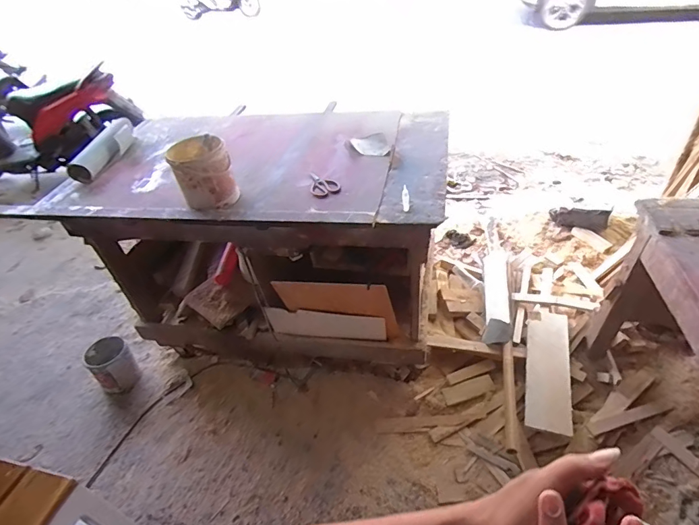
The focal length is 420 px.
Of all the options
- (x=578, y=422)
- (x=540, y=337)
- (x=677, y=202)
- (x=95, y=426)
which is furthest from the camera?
(x=95, y=426)

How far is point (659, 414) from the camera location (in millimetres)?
1599

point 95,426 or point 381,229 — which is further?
point 95,426

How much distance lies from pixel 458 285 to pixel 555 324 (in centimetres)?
51.2

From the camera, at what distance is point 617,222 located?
8.107ft

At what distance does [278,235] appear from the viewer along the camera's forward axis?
1.360 metres

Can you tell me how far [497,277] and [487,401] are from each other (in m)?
0.702

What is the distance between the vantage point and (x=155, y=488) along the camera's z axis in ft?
5.514

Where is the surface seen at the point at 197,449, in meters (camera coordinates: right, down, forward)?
(-0.642, 0.793, 1.791)

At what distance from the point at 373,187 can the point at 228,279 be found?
84.3 centimetres

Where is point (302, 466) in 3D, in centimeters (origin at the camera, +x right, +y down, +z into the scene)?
(-18.7, 81.3, 166.9)

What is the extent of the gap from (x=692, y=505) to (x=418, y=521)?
61.75 inches

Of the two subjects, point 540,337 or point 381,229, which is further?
point 540,337

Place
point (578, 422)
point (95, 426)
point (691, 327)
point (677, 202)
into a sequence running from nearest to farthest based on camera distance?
point (691, 327), point (677, 202), point (578, 422), point (95, 426)

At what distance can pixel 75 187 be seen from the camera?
67.27 inches

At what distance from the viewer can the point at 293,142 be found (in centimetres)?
173.9

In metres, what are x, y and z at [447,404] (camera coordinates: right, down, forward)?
(0.409, 0.586, 1.709)

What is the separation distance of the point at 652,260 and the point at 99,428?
7.740 ft

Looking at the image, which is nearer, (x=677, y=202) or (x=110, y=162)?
(x=677, y=202)

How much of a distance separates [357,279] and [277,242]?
309mm

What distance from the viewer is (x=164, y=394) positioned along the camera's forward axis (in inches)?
78.89

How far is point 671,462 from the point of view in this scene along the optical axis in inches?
58.52

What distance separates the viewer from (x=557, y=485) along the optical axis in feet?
1.039
